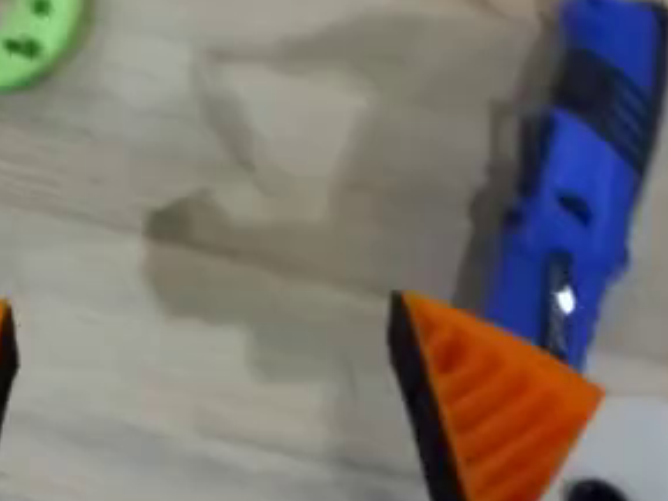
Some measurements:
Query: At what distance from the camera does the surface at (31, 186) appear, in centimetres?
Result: 38.6 cm
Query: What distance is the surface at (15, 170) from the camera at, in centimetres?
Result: 38.5 cm
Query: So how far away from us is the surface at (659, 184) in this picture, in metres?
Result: 0.411 m
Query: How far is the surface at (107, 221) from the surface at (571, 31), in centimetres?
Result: 21.7 cm
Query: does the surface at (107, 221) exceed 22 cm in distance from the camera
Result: yes
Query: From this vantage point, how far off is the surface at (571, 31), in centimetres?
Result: 37.1 cm
